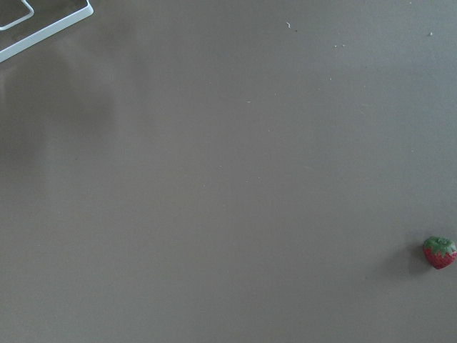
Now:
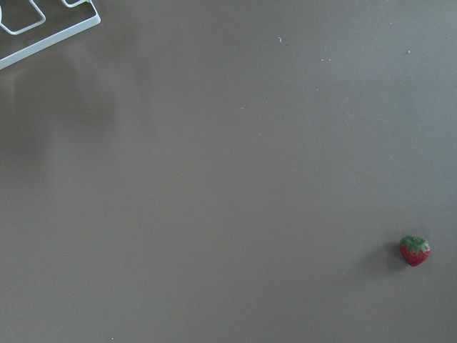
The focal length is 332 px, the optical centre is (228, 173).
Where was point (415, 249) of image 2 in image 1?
[441, 251]
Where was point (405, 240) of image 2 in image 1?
[429, 241]
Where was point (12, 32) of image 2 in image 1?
[0, 27]
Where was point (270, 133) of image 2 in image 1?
[280, 129]
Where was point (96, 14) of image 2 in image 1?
[88, 4]
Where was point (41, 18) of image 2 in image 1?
[29, 12]
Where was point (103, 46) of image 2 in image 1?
[97, 39]
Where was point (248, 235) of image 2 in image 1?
[259, 239]
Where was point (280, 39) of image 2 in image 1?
[288, 25]
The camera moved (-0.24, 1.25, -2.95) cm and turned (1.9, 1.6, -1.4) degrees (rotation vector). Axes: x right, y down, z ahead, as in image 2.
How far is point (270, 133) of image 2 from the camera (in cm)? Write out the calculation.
Match in image 1: (280, 129)
Lens distortion: small
Without the rotation = (280, 129) rotated by (-1.9, -1.6, 1.4) degrees = (271, 141)
Shift in y = 141 − 133 = 8 px, too small to triangulate
Depth ≈ 41.1 cm
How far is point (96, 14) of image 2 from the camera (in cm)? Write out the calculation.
Match in image 1: (88, 4)
Lens distortion: small
Without the rotation = (88, 4) rotated by (-1.9, -1.6, 1.4) degrees = (83, 12)
Shift in x = 83 − 96 = -13 px
Pixels from centre = 83 − 228 = -145 px
Depth = (focal length × move right − pixels from centre × move ahead) / shift = (332 × (-0.24) − (-145) × (-2.95)) / (-13) = (-79.68 − 427.75) / (-13) = -507.43 / (-13) = 39.0 cm
